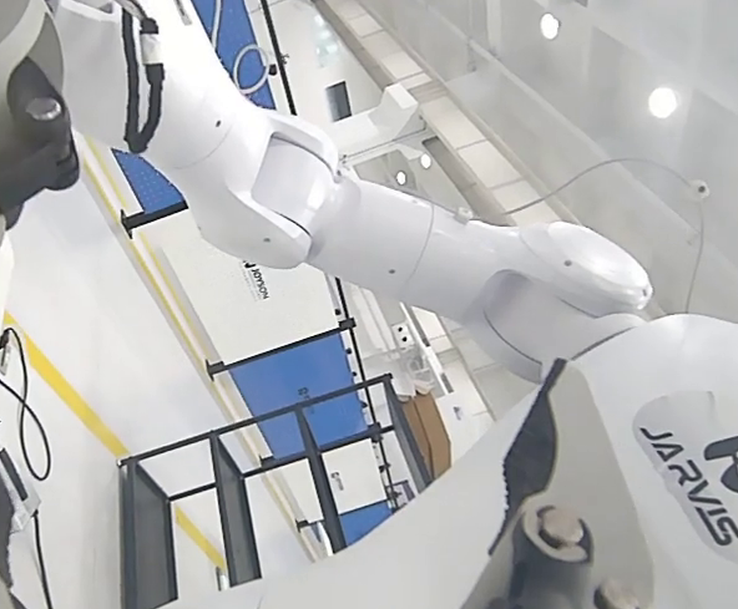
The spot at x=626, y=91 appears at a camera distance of 4.956 meters.
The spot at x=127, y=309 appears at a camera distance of 2.843 meters.
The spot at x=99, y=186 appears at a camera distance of 3.085 meters.
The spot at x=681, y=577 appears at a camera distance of 0.320 meters.
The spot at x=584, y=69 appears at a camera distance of 5.202 meters.
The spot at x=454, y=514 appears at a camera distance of 0.418 meters.
